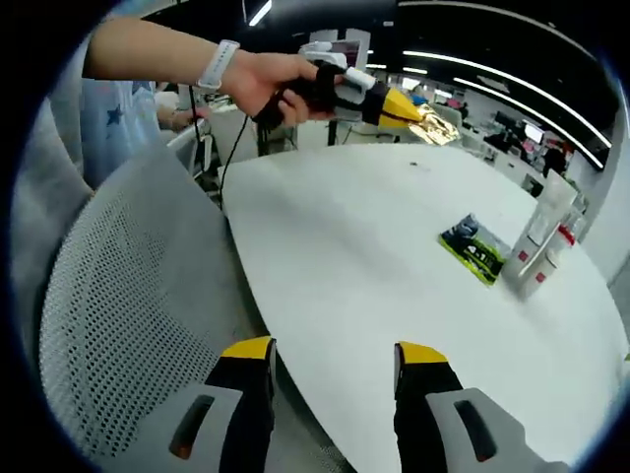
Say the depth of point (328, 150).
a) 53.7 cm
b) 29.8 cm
a)
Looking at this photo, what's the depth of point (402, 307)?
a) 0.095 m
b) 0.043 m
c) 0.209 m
c)
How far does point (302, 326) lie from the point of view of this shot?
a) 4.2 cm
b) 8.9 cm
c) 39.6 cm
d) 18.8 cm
d)
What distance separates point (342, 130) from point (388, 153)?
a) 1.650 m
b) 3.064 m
b)
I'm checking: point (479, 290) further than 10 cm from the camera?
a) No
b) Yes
b)
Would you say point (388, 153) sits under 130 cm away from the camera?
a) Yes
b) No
a)
